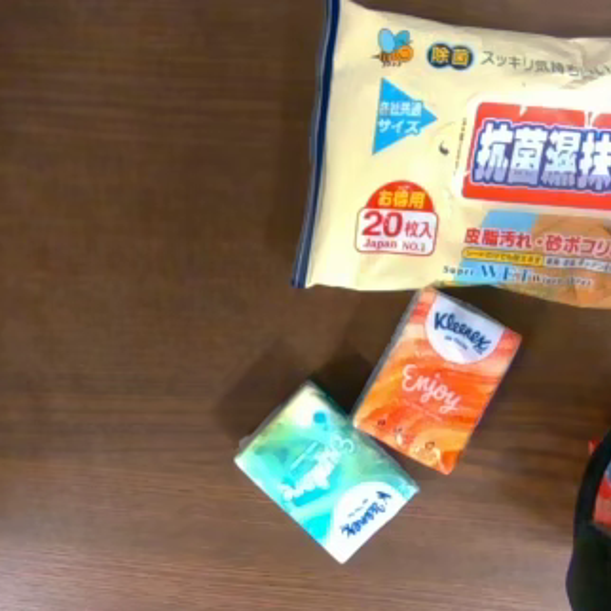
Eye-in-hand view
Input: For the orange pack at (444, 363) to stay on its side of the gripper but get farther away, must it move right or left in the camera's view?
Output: Right
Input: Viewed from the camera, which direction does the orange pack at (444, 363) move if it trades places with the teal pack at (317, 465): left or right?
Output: Left
